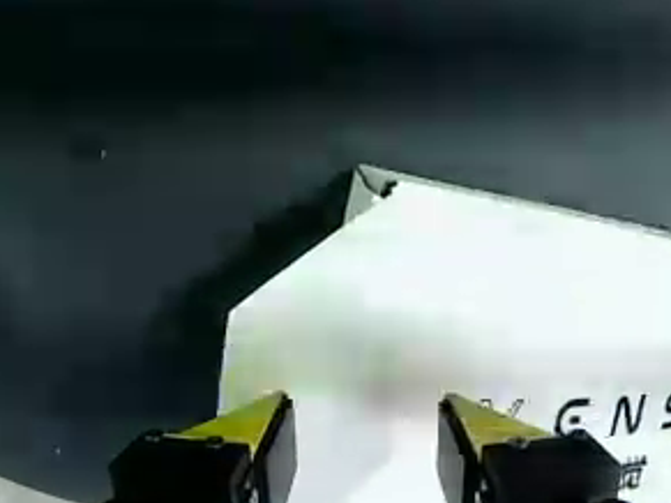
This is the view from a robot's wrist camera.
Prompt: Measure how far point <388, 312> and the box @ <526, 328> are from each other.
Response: about 4.3 centimeters

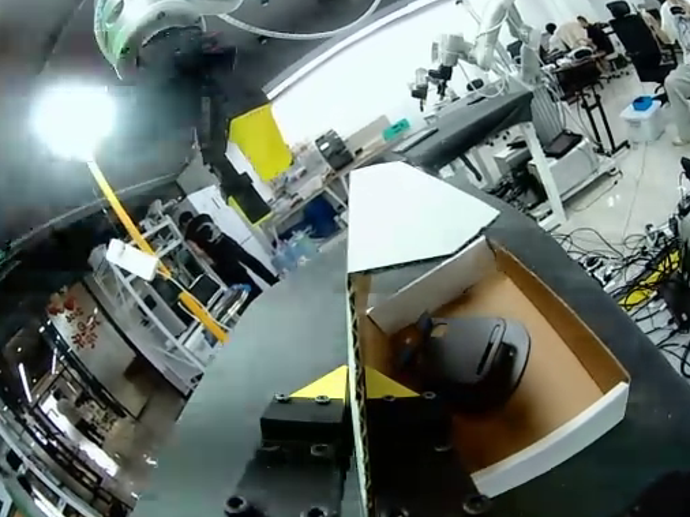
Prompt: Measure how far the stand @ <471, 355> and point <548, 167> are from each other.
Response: about 151.0 centimeters

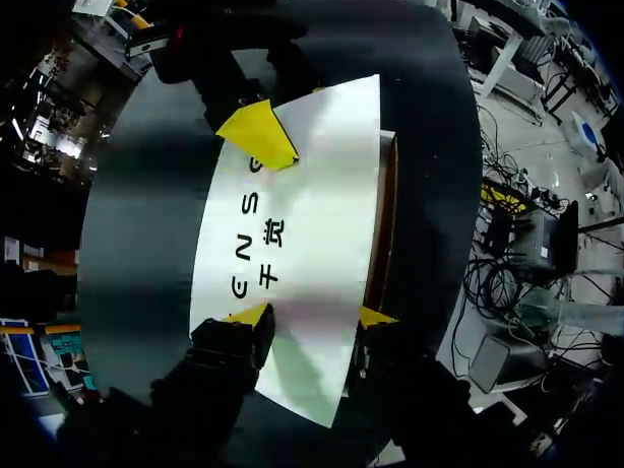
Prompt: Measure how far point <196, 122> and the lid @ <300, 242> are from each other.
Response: about 24.3 centimeters

